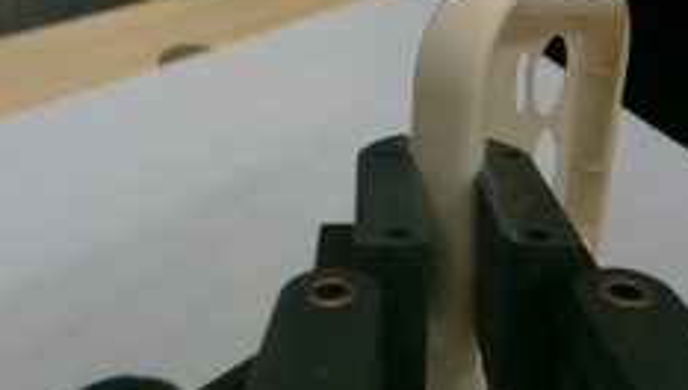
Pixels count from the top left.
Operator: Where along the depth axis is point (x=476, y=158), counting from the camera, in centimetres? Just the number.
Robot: 9.7
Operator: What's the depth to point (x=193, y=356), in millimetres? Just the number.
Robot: 296
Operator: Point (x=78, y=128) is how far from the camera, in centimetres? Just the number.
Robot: 37.6
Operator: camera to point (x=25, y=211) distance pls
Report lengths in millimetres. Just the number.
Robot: 330
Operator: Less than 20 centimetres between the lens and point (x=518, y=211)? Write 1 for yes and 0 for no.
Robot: 1
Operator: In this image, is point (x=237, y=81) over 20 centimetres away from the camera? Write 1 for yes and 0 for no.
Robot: 1
